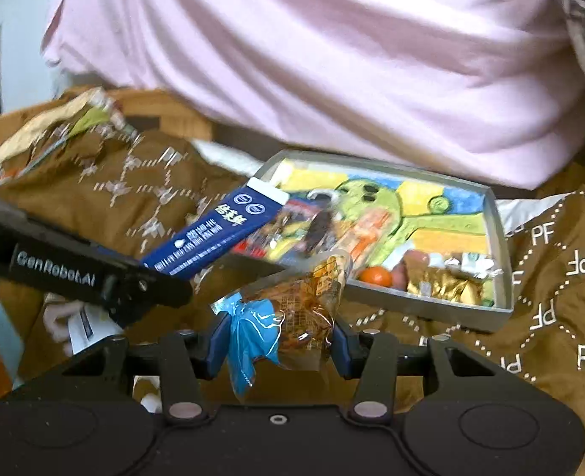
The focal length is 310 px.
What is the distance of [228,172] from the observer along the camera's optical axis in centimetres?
51.5

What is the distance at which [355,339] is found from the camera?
0.342 feet

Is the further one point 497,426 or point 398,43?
point 398,43

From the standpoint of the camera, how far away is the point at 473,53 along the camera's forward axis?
37.6 cm

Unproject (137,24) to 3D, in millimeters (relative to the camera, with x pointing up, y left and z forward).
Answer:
(458, 324, 503)

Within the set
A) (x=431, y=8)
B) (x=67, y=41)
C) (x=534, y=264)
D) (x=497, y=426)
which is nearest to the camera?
(x=497, y=426)

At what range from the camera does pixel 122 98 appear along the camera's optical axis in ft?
1.876

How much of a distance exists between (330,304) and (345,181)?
38.9 cm

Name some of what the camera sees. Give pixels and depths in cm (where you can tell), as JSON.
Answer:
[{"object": "clear wrapped snack", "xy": [296, 315]}, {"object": "small orange fruit", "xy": [377, 278], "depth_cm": 30.2}, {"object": "shallow grey tray", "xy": [501, 247], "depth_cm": 32.4}, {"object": "crumpled pale packet", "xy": [29, 135], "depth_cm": 40.3}, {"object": "gold foil packet", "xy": [442, 287], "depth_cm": 29.2}]

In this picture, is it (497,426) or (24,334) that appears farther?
(24,334)

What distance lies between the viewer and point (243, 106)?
1.624 feet

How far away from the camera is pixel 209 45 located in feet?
1.537

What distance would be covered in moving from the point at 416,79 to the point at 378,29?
0.325 ft

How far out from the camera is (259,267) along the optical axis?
33.6cm

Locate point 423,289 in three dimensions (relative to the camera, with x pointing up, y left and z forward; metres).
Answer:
(-0.049, -0.129, 0.290)

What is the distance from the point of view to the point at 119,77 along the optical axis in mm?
573

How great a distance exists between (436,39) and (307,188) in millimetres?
324

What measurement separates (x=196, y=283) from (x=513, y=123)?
519mm
